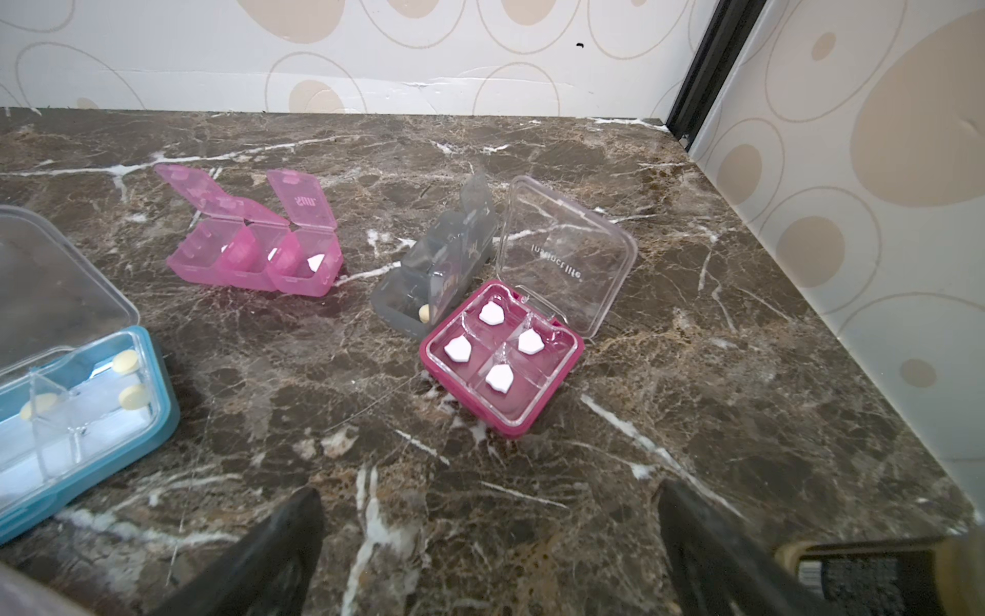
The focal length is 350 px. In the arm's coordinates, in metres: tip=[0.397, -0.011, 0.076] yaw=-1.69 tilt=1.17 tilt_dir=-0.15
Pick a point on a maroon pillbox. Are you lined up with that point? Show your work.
Maroon pillbox: at (493, 355)
Spot straight below the gripper: (483, 543)
Error right in the image ≈ 0.003 m
Error up in the image ≈ 0.078 m
Image right, in the arm's axes = (cos(yaw), sin(yaw)) = (cos(-1.69), sin(-1.69)) = (-0.119, -0.993)
Image up, in the arm's axes = (-sin(yaw), cos(yaw)) = (0.993, -0.119)
Move = error right * image right + error up * image up = 0.003 * (-0.119, -0.993) + 0.078 * (0.993, -0.119) = (0.077, -0.012) m
Target = tip + move = (0.397, -0.011) + (0.077, -0.012) = (0.474, -0.023) m
Length of the move = sqrt(0.077^2 + (-0.012)^2) = 0.078 m
Lined up (within 0.02 m)? 0.078 >= 0.02, so no
